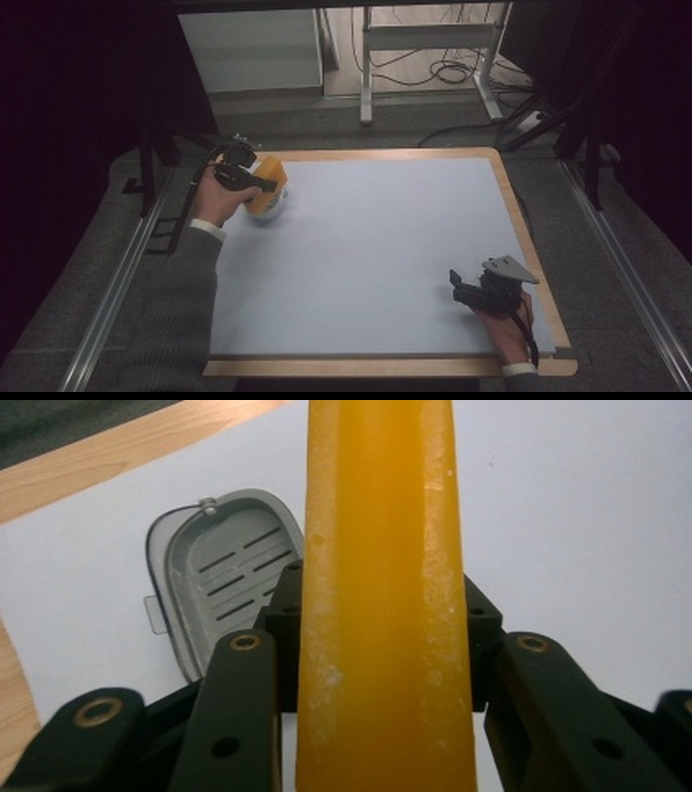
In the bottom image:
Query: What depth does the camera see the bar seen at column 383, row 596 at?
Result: I'd say 0.074 meters.
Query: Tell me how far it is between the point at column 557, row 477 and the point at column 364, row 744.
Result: I get 0.296 meters.
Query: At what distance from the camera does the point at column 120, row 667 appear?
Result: The point at column 120, row 667 sits about 0.221 meters away.
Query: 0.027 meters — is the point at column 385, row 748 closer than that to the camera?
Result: no
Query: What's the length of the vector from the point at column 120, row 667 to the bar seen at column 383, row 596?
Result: 0.215 meters or so.
